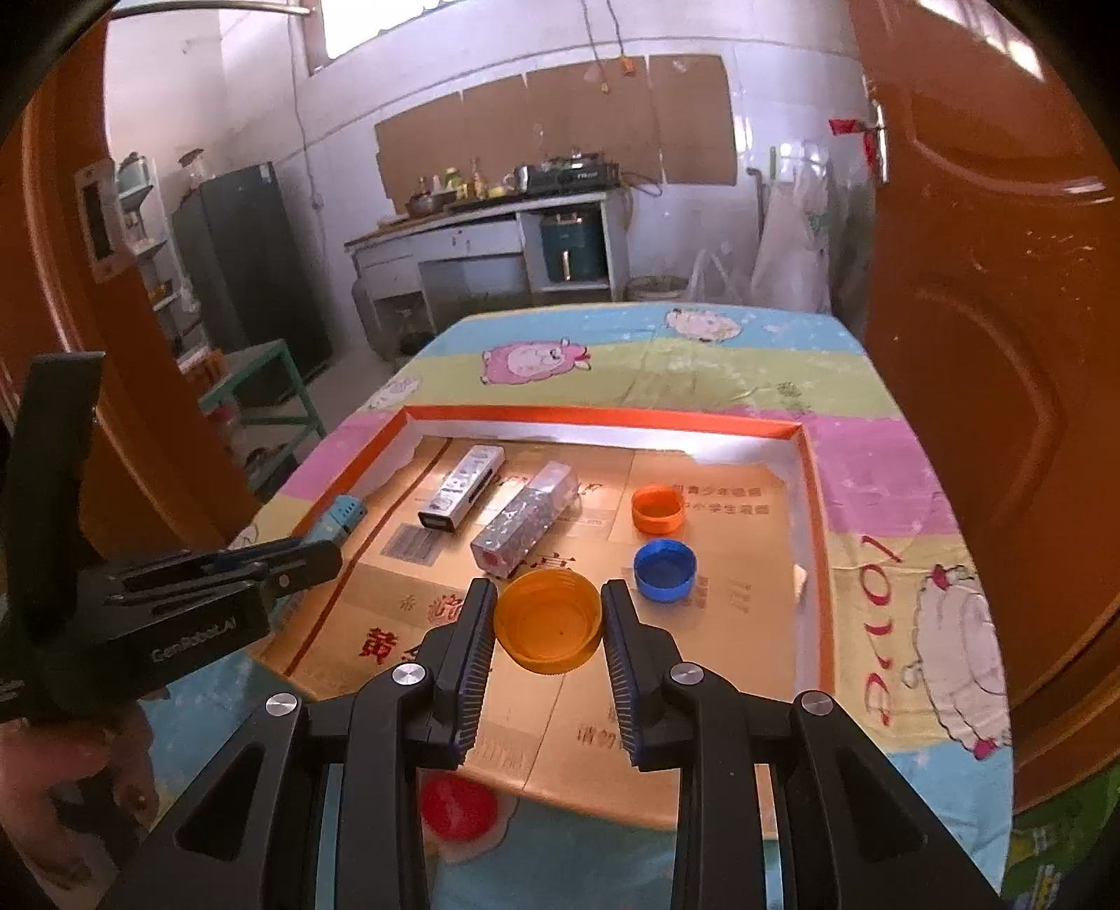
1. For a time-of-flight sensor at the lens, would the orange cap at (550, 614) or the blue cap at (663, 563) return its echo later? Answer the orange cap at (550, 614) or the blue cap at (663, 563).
the blue cap
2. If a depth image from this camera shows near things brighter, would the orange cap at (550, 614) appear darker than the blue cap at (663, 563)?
no
